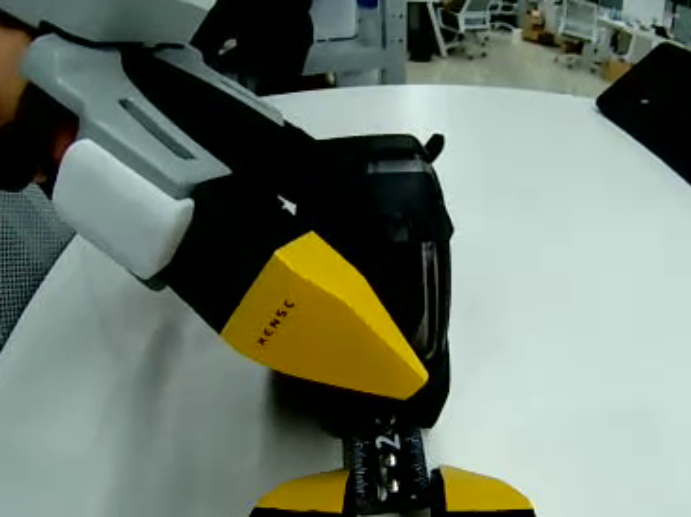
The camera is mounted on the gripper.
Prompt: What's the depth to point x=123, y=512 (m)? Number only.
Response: 0.114

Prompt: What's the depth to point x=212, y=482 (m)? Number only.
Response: 0.127

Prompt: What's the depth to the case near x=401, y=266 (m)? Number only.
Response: 0.104

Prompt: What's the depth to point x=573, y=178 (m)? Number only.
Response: 0.274

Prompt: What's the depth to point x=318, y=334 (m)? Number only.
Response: 0.086

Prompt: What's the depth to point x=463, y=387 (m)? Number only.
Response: 0.150

